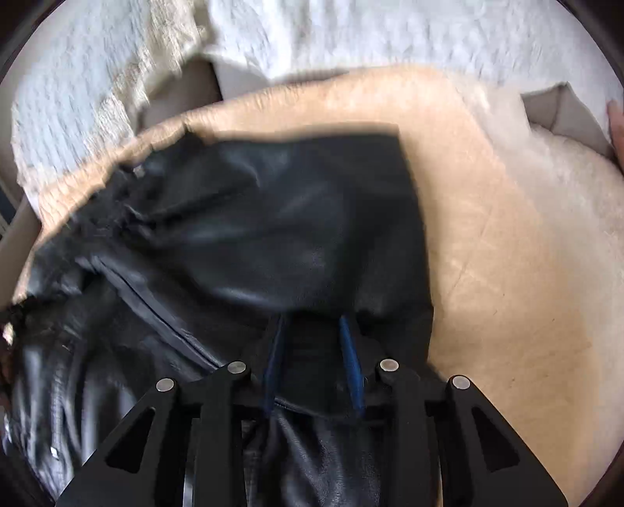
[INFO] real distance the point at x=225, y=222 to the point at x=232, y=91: 27.9 centimeters
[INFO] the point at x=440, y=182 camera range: 17.3 centimeters
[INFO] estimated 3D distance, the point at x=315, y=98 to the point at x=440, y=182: 20.8 centimeters
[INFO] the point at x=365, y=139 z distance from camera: 17.8 centimeters
